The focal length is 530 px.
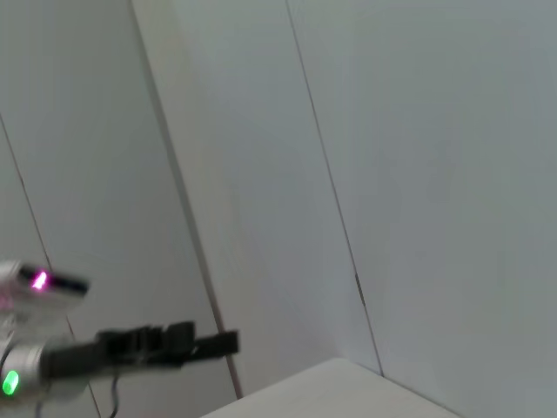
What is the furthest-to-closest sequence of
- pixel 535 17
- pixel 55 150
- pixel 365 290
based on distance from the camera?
pixel 55 150 → pixel 365 290 → pixel 535 17

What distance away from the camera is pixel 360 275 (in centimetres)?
66.5

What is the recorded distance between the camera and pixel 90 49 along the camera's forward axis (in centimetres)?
132.7

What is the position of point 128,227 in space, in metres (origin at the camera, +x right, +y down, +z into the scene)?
(-0.405, 0.044, 1.373)

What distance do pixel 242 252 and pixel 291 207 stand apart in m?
0.303

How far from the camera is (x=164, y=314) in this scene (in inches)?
55.43

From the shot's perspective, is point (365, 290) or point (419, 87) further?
point (365, 290)

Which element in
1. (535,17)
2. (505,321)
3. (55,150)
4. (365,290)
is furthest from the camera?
(55,150)

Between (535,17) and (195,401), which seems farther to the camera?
(195,401)

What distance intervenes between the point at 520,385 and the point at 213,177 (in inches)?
29.45

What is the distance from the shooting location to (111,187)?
1.357 m

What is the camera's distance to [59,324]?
133.8 centimetres

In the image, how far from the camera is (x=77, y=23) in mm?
1315

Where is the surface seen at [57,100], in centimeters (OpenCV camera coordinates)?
(-56.0, -27.2, 131.1)

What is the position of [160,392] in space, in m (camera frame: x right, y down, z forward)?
(-0.331, 0.485, 1.418)

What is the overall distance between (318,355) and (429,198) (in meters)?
0.438

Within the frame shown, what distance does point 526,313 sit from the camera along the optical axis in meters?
0.452

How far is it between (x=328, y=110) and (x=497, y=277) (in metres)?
0.271

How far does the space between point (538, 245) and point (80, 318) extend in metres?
1.201

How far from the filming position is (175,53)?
42.59 inches

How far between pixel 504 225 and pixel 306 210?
1.102 feet

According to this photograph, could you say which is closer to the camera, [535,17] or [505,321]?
[535,17]

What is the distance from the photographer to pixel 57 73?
51.49 inches
